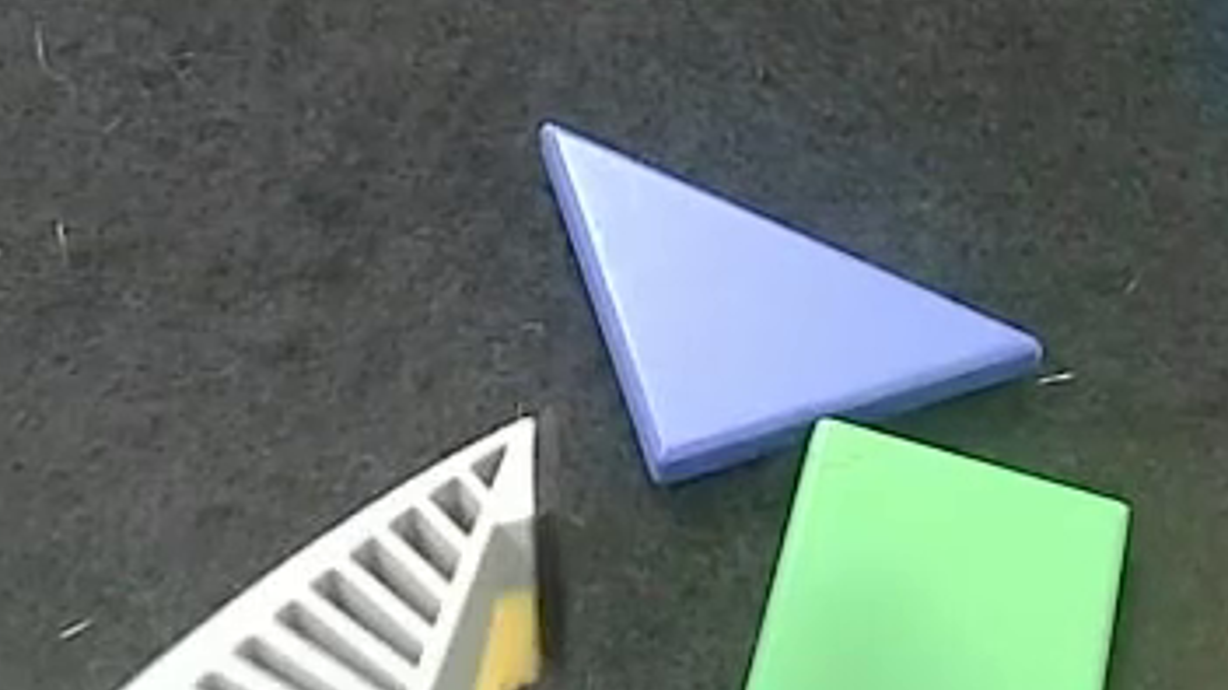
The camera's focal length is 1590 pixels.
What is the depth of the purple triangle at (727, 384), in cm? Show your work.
Actual size ~ 3.2 cm
Opposite edges: (686, 478), (796, 232)
Apparent size = sqrt((796 - 686)**2 + (478 - 232)**2) = 269 px
Depth = focal length * actual size / apparent size = 1590 * 3.2 / 269 = 18.9 cm
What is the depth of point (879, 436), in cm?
17.2
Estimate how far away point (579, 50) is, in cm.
21.1
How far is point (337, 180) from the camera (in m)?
0.200
